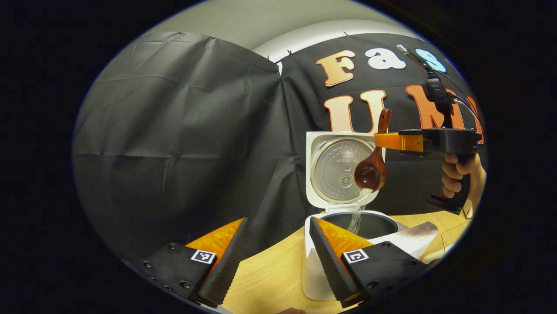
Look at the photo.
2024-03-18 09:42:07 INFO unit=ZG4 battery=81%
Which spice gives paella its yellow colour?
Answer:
Saffron
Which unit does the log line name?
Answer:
ZG4
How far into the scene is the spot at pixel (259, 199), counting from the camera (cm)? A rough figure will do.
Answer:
Roughly 73 centimeters.
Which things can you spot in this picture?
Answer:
There are black and orange grippers, a white cooker with its lid up, a reddish-brown spoon, a hand, big colourful letters and a black cloth backdrop.
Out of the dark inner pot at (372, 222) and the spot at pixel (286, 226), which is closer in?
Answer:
The dark inner pot at (372, 222).
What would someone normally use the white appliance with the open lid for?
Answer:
Cooking rice
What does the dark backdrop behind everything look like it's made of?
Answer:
It looks like creased black fabric.
